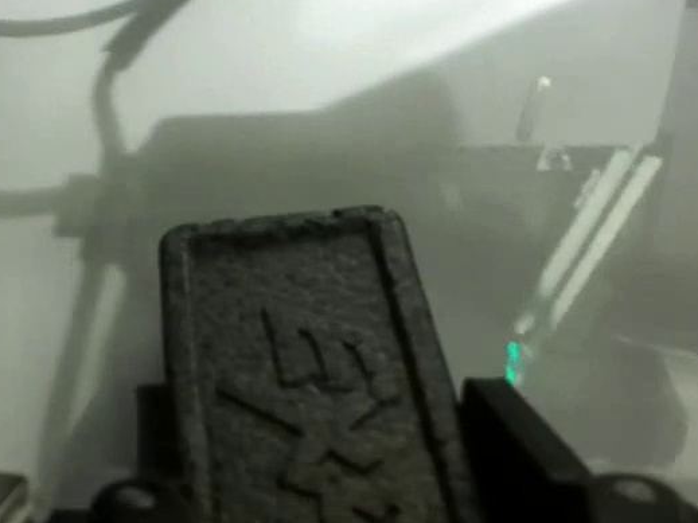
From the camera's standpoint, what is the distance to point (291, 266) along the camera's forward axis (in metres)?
0.184

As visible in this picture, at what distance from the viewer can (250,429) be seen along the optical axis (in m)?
0.158

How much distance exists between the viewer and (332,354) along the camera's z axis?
0.561 ft

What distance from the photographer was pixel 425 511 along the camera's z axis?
0.152 meters

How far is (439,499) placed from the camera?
15.5cm

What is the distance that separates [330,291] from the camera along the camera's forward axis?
0.593 feet

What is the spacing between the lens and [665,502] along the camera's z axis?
13.2 cm

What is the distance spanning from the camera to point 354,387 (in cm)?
16.6

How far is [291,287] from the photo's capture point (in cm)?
18.0
